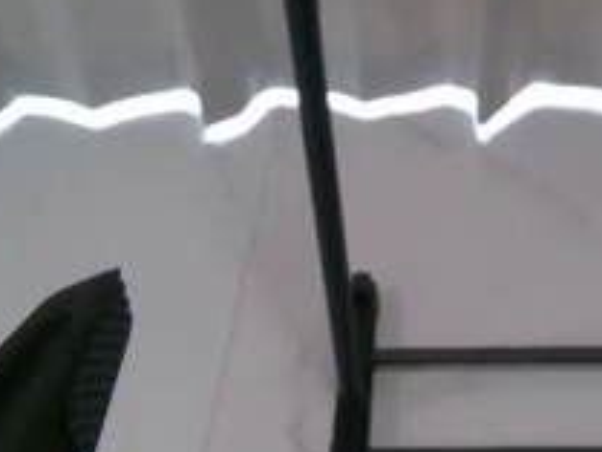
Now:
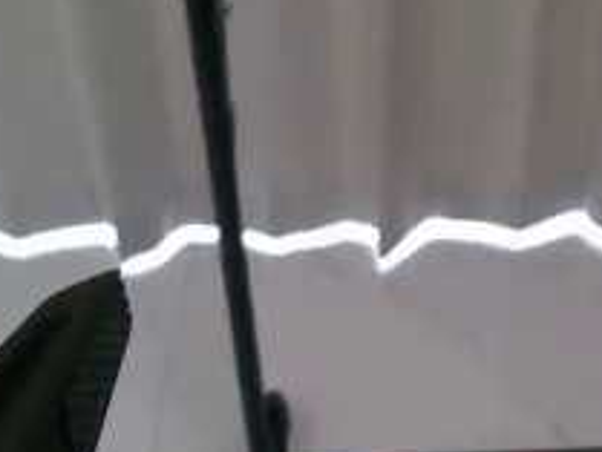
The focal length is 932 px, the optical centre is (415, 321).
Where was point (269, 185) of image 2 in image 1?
[359, 45]
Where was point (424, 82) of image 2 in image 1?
out of view
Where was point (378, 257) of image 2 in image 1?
[478, 125]
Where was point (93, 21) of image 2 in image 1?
out of view
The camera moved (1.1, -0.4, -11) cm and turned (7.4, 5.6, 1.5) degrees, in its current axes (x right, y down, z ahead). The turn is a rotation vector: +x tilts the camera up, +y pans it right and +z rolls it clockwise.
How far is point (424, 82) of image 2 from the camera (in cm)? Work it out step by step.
Same point in image 1: out of view, so can't triangulate
Depth by eye ≈ 143.1 cm
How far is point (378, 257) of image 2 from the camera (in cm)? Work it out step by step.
Same point in image 1: (478, 125)
Lens distortion: small
Without the rotation = (478, 125) rotated by (-7.4, -5.6, -1.5) degrees = (383, 248)
Shift in y = 248 − 257 = -9 px, too small to triangulate
Depth by eye ≈ 152.4 cm
